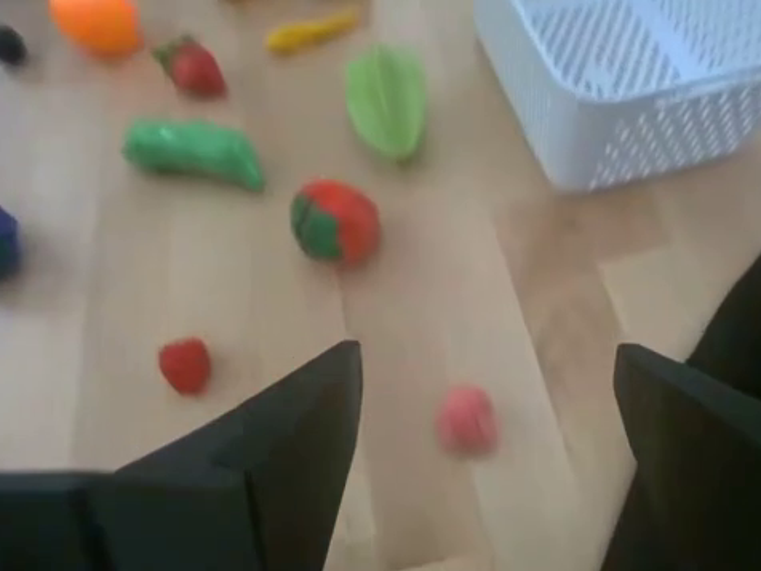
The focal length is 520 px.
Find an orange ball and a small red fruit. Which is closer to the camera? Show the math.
Orange ball: pixel (101, 31), depth: about 35.8 cm
Small red fruit: pixel (183, 359), depth: about 25.5 cm
Compare the depths: 25.5 < 35.8
Answer: small red fruit
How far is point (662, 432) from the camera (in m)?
0.092
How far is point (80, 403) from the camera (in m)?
0.265
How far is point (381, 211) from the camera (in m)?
0.311
